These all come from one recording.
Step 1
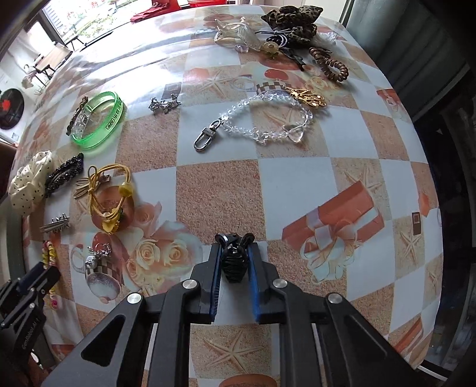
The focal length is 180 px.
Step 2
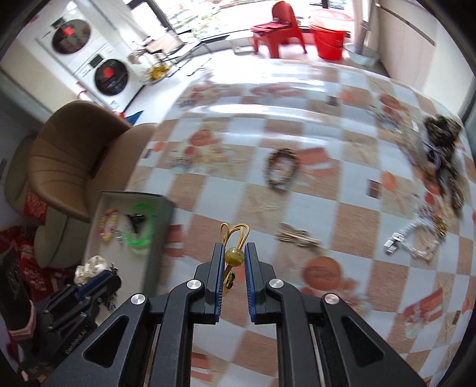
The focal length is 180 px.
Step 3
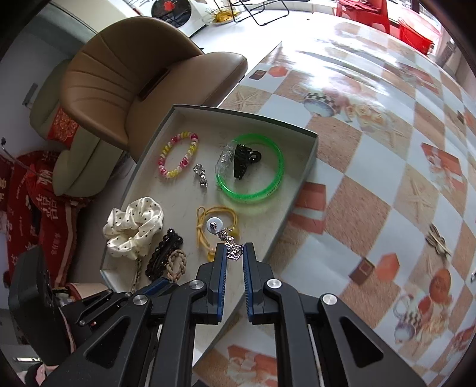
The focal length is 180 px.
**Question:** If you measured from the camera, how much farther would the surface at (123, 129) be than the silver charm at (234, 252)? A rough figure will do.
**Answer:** Around 44 centimeters deeper.

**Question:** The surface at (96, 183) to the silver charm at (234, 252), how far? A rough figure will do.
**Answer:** That's roughly 134 centimeters.

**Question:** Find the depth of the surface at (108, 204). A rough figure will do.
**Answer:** It's about 120 centimeters away.

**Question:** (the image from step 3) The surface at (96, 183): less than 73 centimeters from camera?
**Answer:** nope

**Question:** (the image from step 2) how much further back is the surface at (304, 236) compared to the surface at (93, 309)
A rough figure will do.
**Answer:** Close to 9 centimeters.

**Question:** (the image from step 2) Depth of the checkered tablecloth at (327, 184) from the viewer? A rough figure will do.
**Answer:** 22 centimeters or so.

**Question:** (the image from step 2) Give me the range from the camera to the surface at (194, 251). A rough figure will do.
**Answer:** 25 centimeters, roughly.

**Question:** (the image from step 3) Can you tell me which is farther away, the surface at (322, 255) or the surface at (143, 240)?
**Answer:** The surface at (143, 240).

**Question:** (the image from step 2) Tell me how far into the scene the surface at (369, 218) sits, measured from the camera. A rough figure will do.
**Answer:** Depth: 19 centimeters.

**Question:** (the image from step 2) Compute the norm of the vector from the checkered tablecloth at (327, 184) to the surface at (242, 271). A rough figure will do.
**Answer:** Estimated: 16 centimeters.

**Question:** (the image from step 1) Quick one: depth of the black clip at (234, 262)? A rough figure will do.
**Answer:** Roughly 11 centimeters from the viewpoint.

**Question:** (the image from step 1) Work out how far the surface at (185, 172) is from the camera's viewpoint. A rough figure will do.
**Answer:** Maybe 14 centimeters.

